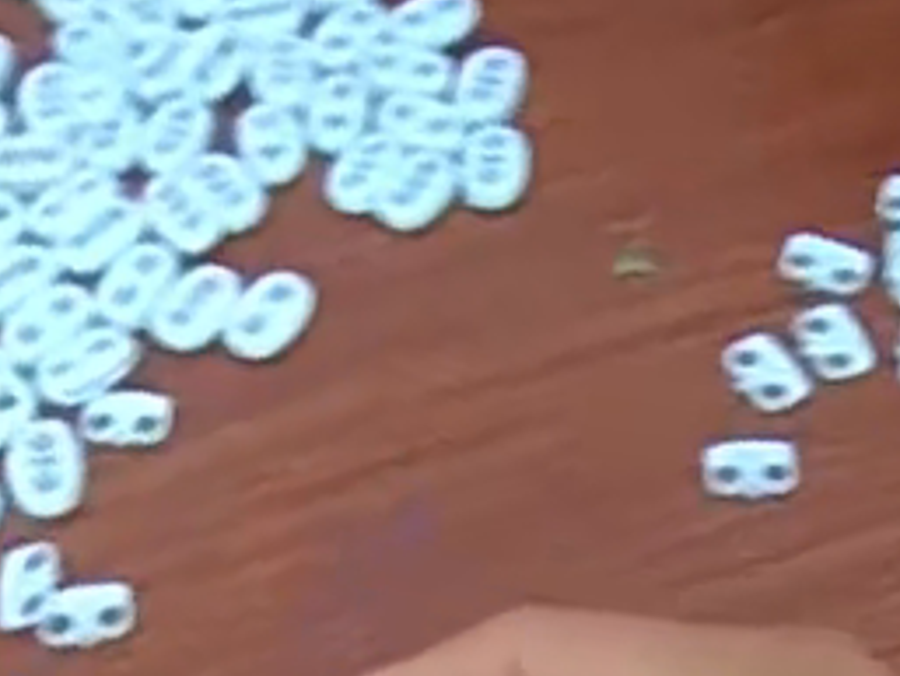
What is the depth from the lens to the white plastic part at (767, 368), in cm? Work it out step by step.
Edges: (739, 339), (789, 409)
True size across the view ≈ 1.9 cm
Apparent size = √((789 − 739)² + (409 − 339)²) = 86 px
Focal length ≈ 1950 px
Depth = focal length × true size ÷ apparent size = 1950 × 1.9 ÷ 86 = 43.1 cm
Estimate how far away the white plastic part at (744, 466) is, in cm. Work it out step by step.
Edges: (700, 470), (800, 470)
True size across the view ≈ 2.1 cm
Apparent size = 800 − 700 = 100 px
Depth = focal length × true size ÷ apparent size = 1950 × 2.1 ÷ 100 = 41.0 cm
